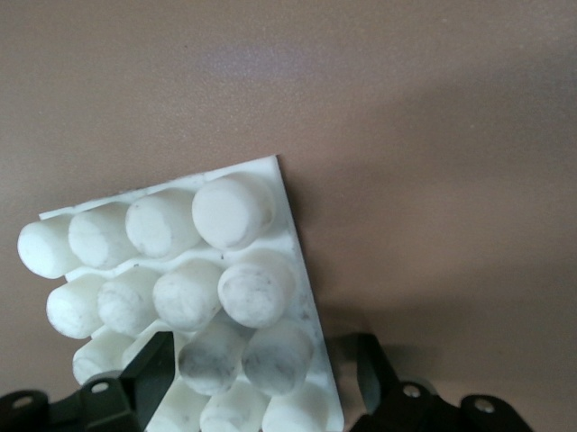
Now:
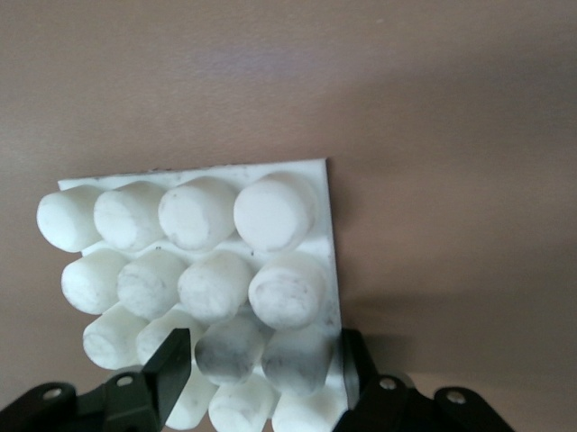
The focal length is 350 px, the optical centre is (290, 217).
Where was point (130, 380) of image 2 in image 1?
on the gripper
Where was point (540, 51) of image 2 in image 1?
[122, 136]
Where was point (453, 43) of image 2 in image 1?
[78, 130]
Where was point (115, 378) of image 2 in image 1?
on the gripper
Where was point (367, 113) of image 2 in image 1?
[48, 175]
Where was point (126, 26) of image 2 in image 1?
out of view
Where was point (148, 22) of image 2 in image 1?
out of view
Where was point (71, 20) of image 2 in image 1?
out of view
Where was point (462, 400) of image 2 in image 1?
on the gripper
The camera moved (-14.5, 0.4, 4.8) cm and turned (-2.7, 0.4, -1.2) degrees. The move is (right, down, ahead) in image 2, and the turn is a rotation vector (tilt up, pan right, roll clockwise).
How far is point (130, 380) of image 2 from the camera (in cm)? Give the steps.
Same point in image 1: it moves with the camera, so can't triangulate
Depth: about 11.1 cm
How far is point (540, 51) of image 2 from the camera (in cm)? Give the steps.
Same point in image 1: (122, 136)
Lens distortion: small
With the camera's turn undone = (122, 136) rotated by (2.7, -0.4, 1.2) degrees = (119, 115)
Parallax in x = 119 - 540 = -421 px
Pixels from centre = 119 - 290 = -171 px
Depth = (focal length * move right - pixels from centre * move ahead) / parallax = (350 * (-14.5) - (-171) * 4.8) / (-421) = (-5075 - (-820.8)) / (-421) = -4254.2 / (-421) = 10.1 cm
